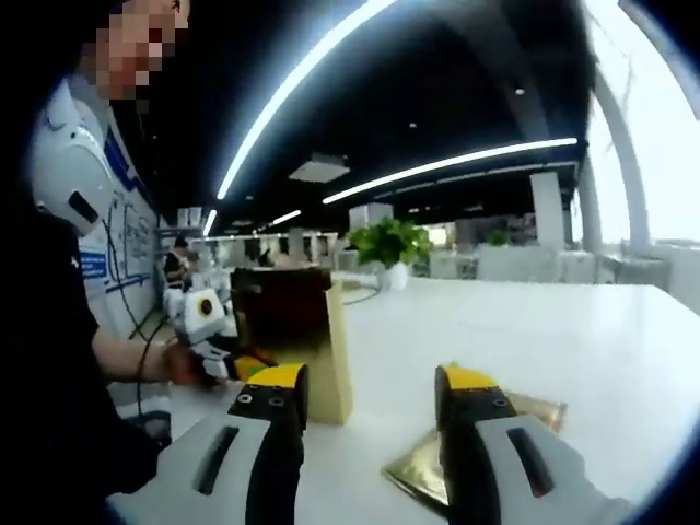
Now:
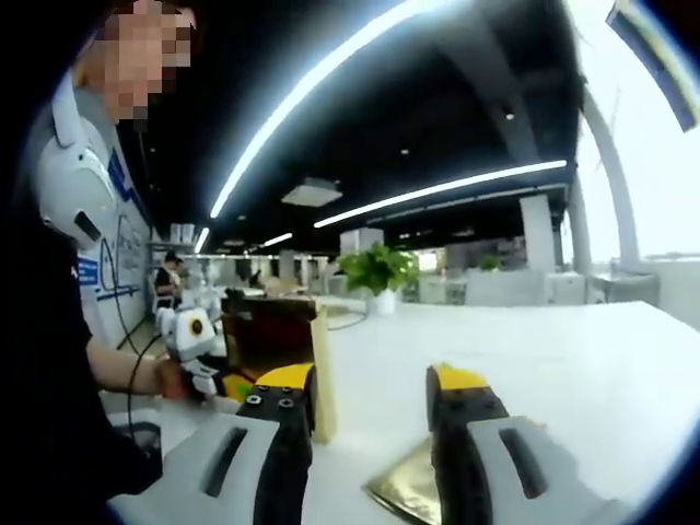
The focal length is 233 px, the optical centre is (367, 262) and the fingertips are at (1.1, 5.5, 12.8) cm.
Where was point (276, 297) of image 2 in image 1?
[287, 269]
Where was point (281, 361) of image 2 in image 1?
[295, 338]
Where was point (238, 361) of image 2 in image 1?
[250, 341]
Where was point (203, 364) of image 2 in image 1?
[214, 346]
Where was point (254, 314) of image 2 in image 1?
[264, 287]
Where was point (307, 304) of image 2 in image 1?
[321, 272]
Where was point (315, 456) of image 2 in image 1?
[322, 445]
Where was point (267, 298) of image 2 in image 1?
[278, 269]
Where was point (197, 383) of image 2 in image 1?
[207, 366]
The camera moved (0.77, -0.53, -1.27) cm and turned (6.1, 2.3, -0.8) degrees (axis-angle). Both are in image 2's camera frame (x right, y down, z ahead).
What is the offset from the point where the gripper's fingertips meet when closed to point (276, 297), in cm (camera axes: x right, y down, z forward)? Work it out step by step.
Same point in image 1: (287, 269)
Lens distortion: small
Corrected for the turn = (287, 269) rotated by (-6.1, -2.3, 0.8) degrees = (275, 293)
Parallax in y = 293 − 297 = -4 px, too small to triangulate
Depth by eye ≈ 22.4 cm
Right of the camera ≈ -9.4 cm
Down from the camera ≈ 3.6 cm
From the fingertips = (right, down, depth) − fingertips = (-9.4, 3.6, 22.4) − (1.1, 5.5, 12.8) = (-10.5, -1.9, 9.6) cm
Would closing now pinch that exact spot? no
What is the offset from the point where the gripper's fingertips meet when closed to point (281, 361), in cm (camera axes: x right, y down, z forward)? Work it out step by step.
Same point in image 1: (295, 338)
Lens distortion: too large to triangulate
Depth by eye ≈ 21.4 cm
Right of the camera ≈ -9.0 cm
Down from the camera ≈ 10.3 cm
From the fingertips = (right, down, depth) − fingertips = (-9.0, 10.3, 21.4) − (1.1, 5.5, 12.8) = (-10.1, 4.8, 8.6) cm
Would closing now pinch that exact spot? no
